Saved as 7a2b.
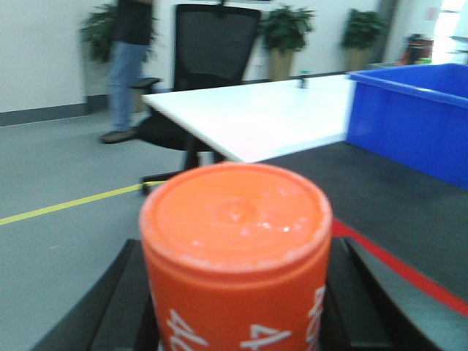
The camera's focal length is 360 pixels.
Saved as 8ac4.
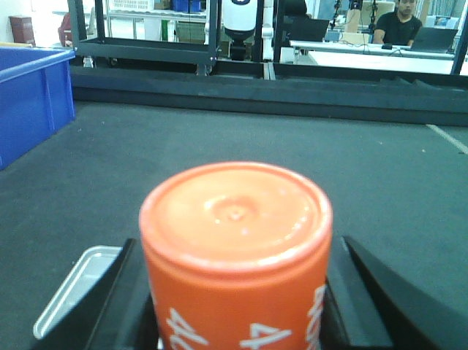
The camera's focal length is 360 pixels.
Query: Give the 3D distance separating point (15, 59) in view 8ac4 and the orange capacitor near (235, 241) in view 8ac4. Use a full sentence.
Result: The actual distance between point (15, 59) in view 8ac4 and the orange capacitor near (235, 241) in view 8ac4 is close to 97.9 cm.
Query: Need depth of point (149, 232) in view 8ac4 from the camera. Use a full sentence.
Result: From the lens, point (149, 232) in view 8ac4 is about 7.8 cm away.
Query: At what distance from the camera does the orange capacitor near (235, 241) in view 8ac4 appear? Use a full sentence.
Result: The orange capacitor near (235, 241) in view 8ac4 lies at roughly 7.3 cm from the camera.
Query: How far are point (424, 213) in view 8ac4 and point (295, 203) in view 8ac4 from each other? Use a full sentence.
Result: Point (424, 213) in view 8ac4 and point (295, 203) in view 8ac4 are 60.8 cm apart.
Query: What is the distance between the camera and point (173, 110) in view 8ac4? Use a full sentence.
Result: The distance from the camera to point (173, 110) in view 8ac4 is 104.1 cm.
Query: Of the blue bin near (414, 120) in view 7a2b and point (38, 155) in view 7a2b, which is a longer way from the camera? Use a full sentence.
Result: Of the blue bin near (414, 120) in view 7a2b and point (38, 155) in view 7a2b, the one with the larger depth is point (38, 155) in view 7a2b.
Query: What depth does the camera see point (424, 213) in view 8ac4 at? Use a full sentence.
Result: The range from the camera to point (424, 213) in view 8ac4 is 61.0 cm.
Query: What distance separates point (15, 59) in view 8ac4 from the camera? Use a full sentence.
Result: The z-distance from the camera to point (15, 59) in view 8ac4 is 86.0 cm.
